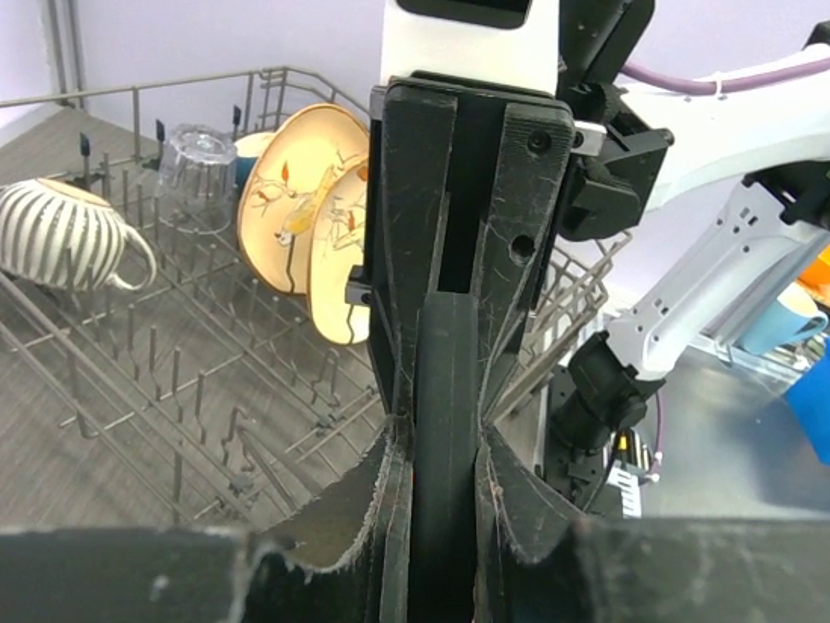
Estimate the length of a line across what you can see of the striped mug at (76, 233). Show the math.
Real size ≈ 8.7 cm
Opposite edges: (58, 288), (90, 193)
Size in the image = √((90 − 58)² + (288 − 193)²) = 100 px
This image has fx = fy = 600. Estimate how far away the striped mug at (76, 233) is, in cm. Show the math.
Distance = focal length × real size / size in the image = 600 × 8.7 / 100 = 52.2 cm
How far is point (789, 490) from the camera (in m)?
0.763
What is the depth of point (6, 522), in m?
0.442
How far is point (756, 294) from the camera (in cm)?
88.1
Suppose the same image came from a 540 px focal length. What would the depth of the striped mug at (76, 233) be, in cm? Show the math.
Distance = focal length × real size / size in the image = 540 × 8.7 / 100 = 47.0 cm
